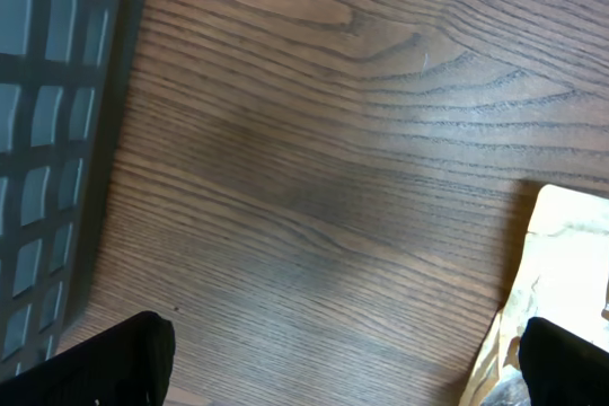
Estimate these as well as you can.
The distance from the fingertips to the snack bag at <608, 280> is 0.198 m.
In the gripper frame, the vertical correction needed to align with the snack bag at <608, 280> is 0.063 m down.
